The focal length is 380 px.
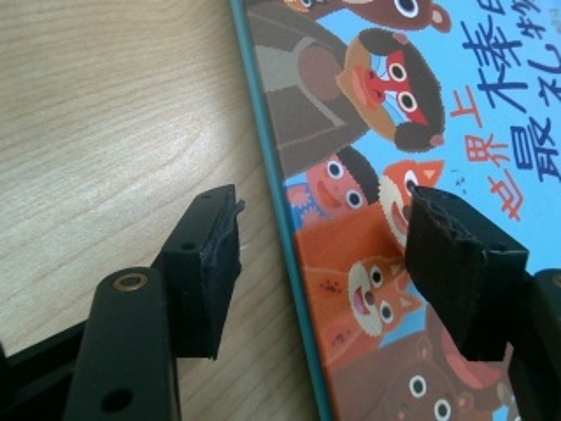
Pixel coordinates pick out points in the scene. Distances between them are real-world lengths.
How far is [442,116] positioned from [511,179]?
1.44 inches

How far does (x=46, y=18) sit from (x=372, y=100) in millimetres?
97

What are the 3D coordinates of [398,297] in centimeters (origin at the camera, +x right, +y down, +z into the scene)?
(3.2, 2.4, 10.3)

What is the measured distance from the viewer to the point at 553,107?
16.1cm

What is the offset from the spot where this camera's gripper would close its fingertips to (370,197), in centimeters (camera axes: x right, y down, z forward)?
(1.4, -0.6, -0.4)

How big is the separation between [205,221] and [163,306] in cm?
2.1

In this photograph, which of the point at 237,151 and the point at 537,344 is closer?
the point at 537,344

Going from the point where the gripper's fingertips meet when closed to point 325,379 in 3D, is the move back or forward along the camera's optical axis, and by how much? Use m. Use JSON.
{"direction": "back", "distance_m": 0.020}

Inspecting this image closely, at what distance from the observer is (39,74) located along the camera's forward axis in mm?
102

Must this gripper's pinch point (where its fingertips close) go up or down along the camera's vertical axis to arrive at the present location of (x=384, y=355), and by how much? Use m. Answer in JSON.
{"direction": "down", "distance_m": 0.035}

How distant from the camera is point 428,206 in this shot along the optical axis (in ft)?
0.293

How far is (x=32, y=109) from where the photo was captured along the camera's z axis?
0.325ft

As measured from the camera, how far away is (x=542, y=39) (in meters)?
0.168

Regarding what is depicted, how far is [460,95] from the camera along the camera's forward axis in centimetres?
13.9

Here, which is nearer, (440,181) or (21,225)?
(21,225)

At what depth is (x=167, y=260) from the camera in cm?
6.8

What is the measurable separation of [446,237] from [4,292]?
0.099 metres

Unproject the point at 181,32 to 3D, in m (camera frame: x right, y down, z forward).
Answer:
(-0.031, -0.057, 0.121)

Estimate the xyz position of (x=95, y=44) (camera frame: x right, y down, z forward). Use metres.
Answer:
(-0.053, -0.048, 0.110)

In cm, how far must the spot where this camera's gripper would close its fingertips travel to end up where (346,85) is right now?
4.1

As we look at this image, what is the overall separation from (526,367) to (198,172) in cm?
8.9

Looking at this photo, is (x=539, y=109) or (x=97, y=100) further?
(x=539, y=109)

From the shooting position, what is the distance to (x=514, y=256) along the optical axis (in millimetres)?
66

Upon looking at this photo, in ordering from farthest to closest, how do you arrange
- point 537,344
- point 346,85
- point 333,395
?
point 346,85 → point 333,395 → point 537,344

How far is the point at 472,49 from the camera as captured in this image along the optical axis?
0.148m

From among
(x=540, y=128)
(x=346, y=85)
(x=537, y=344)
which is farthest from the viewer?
(x=540, y=128)
